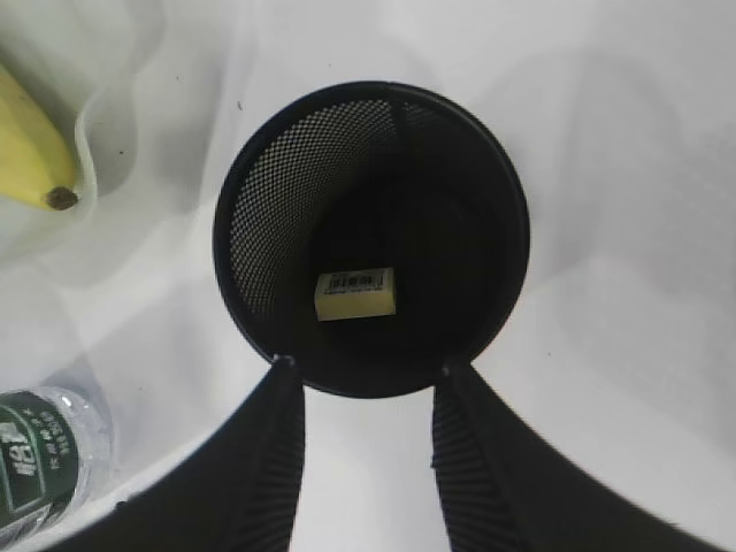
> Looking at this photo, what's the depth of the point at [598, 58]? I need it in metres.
Approximately 0.241 metres
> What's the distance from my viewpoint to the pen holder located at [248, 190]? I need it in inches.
Approximately 6.2 inches
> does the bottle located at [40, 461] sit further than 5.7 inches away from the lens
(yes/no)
Yes
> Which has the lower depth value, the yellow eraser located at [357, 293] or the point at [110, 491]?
The yellow eraser located at [357, 293]
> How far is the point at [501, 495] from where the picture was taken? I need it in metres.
Approximately 0.070 metres
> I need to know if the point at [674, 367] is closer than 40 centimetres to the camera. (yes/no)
Yes
